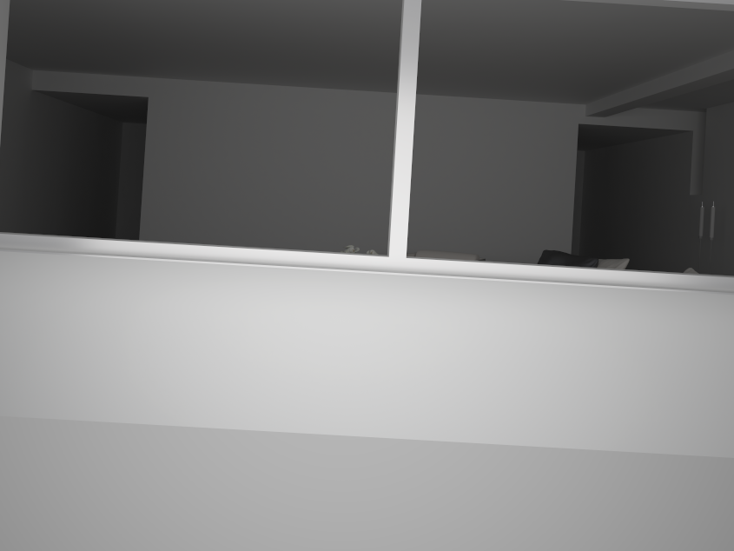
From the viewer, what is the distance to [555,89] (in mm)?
8124

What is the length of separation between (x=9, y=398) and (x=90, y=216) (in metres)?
8.25

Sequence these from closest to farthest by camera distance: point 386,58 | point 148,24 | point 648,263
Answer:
point 148,24 → point 386,58 → point 648,263

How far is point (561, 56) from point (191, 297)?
4.09 m

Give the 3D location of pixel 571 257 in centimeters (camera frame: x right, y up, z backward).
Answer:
(188, 17, -711)

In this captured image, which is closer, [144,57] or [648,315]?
[648,315]

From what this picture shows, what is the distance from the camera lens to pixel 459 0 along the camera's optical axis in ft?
15.6

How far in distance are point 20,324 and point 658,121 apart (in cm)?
786

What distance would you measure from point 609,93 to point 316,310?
564 cm

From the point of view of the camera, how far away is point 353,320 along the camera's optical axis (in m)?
3.90

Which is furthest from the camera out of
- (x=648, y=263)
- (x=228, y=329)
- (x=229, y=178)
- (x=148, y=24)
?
(x=648, y=263)

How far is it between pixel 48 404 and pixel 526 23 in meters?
3.91

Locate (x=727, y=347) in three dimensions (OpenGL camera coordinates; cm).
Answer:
(182, -36, -400)

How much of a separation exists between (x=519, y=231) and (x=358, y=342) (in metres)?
5.79

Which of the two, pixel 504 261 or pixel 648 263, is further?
pixel 648 263

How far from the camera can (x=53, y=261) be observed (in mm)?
3801

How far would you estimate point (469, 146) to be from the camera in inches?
361

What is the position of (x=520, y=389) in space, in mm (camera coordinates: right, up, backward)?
(773, -569, -3972)

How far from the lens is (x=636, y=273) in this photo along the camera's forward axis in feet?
11.9

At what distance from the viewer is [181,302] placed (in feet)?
12.6

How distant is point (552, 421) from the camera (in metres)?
4.00

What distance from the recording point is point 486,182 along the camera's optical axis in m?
9.23
